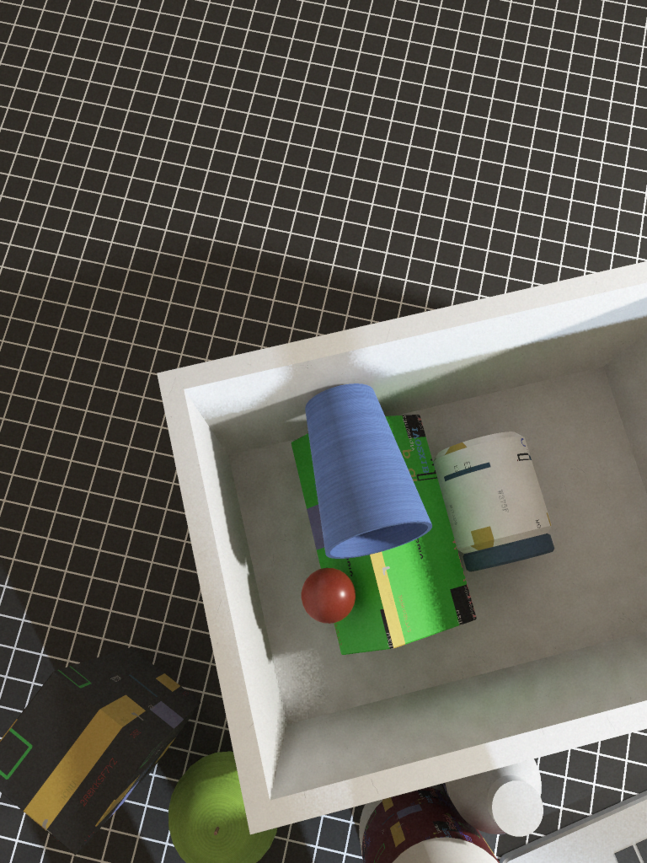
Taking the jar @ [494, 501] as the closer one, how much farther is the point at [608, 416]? 0.095 meters
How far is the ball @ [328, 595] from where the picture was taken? 0.508 meters
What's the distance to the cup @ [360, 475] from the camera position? 0.462 meters
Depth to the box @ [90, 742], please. 0.420 meters
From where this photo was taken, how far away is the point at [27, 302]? 0.674 meters
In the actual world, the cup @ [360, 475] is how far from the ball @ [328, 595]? 0.101 meters
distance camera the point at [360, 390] 0.496 meters
